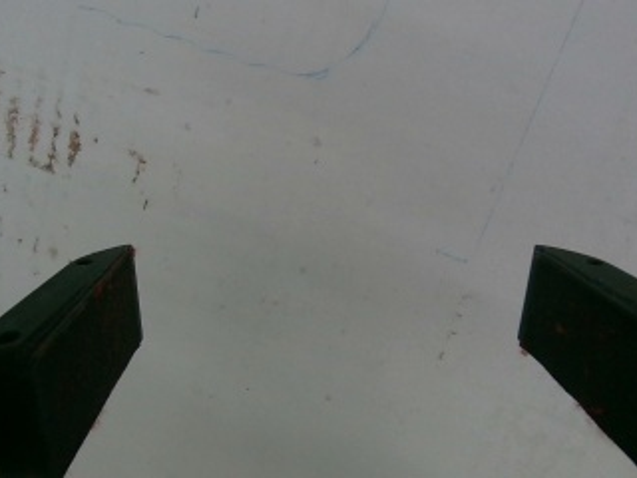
how far is the point at (x=544, y=335) from the point at (x=170, y=411) in real life
A: 22.2 cm B: 12.9 cm
-> A
in the picture how much farther away the point at (x=442, y=445) is than the point at (x=544, y=335)
A: 25.2 cm B: 8.7 cm C: 14.8 cm
-> C
Give me the depth of the point at (x=512, y=311).
A: 21.9 cm B: 42.4 cm
-> A
I want the one farther from the camera, the point at (x=170, y=411) or the point at (x=62, y=60).
A: the point at (x=62, y=60) B: the point at (x=170, y=411)
-> B
quick check: the point at (x=554, y=34) or the point at (x=604, y=297) closer to cam?
A: the point at (x=604, y=297) B: the point at (x=554, y=34)
-> A
what is distance between the point at (x=442, y=445) and the point at (x=512, y=311)
A: 8.2 cm B: 5.2 cm
-> A
